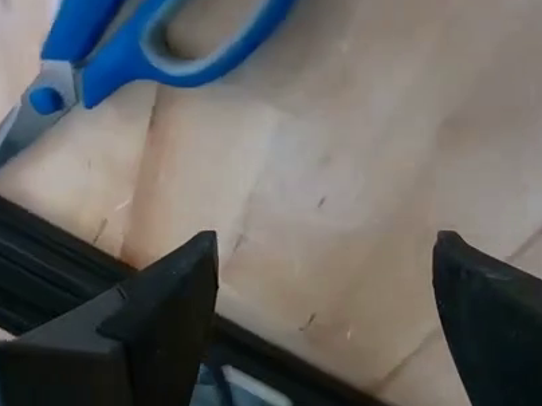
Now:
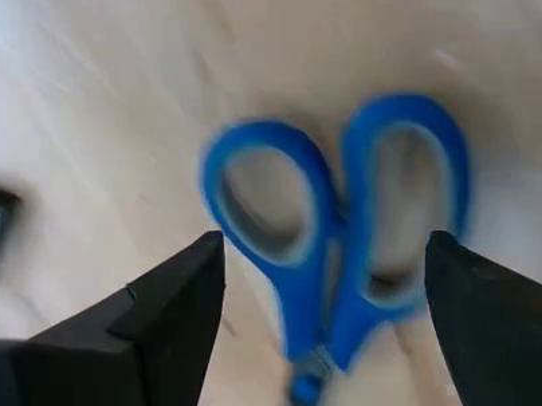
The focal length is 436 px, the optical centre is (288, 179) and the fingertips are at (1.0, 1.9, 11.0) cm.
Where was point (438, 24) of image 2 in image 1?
out of view
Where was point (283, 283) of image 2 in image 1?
out of view
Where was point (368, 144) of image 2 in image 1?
out of view
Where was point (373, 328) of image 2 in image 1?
[136, 82]
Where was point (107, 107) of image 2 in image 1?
out of view
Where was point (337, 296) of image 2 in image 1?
[121, 28]
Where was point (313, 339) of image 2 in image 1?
[76, 55]
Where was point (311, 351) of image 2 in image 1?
[68, 67]
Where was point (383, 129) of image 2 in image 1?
out of view
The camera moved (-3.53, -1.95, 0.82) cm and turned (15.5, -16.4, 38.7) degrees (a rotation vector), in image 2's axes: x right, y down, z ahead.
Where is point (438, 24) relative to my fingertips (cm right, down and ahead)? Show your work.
In image 1: out of view, so can't triangulate
Estimated depth ≈ 10.7 cm
Right of the camera = (x − centre x) × depth / focal length = (438 − 288) × 10.7 / 436 = 3.7 cm
Down from the camera = (y − centre y) × depth / focal length = (24 − 179) × 10.7 / 436 = -3.8 cm
Offset = (right, down, depth) − fingertips = (3.7, -3.8, 10.7) − (1.0, 1.9, 11.0) = (2.7, -5.7, -0.3) cm
Between the fingers? no
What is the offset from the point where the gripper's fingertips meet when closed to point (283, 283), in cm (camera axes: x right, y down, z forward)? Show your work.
In image 1: out of view, so can't triangulate
Estimated depth ≈ 14.2 cm
Right of the camera = (x − centre x) × depth / focal length = (283 − 288) × 14.2 / 436 = -0.2 cm
Down from the camera = (y − centre y) × depth / focal length = (283 − 179) × 14.2 / 436 = 3.4 cm
Offset = (right, down, depth) − fingertips = (-0.2, 3.4, 14.2) − (1.0, 1.9, 11.0) = (-1.2, 1.5, 3.2) cm
Between the fingers? no
